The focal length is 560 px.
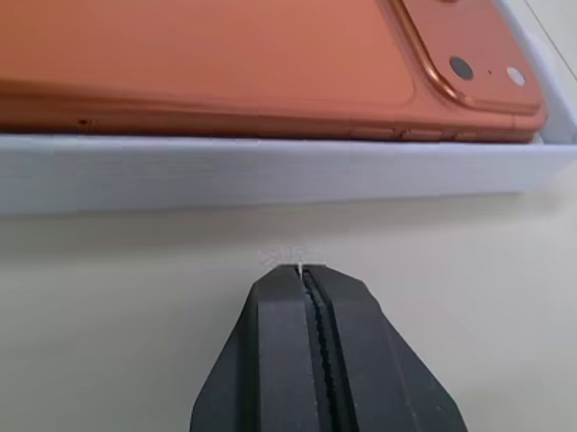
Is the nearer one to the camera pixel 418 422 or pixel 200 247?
pixel 418 422

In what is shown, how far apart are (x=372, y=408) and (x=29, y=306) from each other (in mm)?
58

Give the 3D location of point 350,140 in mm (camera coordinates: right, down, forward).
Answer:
(13, -16, 122)

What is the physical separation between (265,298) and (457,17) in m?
0.107

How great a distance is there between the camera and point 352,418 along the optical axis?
6.1cm

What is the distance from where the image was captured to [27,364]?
87mm

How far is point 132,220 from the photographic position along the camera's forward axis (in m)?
0.099

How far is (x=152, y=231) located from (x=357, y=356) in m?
0.049

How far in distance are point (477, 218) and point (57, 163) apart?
0.353 ft

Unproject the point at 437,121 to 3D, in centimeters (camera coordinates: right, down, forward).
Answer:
(3.4, -2.2, 13.1)

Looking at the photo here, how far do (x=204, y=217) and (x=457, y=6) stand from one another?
3.72 inches

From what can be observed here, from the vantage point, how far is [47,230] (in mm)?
93

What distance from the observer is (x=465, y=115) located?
0.137m

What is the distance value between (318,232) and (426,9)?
7.2 centimetres

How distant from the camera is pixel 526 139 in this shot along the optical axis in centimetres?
14.9

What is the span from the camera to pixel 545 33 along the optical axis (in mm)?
228

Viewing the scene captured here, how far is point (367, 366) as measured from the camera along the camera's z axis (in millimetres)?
67

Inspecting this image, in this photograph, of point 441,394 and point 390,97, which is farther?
point 390,97

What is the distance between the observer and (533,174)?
156 millimetres

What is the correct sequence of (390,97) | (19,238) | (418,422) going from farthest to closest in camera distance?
(390,97) → (19,238) → (418,422)

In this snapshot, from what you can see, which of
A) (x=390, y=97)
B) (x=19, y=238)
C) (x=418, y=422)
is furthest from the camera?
(x=390, y=97)

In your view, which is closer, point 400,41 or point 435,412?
point 435,412

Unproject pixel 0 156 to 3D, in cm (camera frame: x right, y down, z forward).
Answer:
(-4.3, -0.9, 8.1)
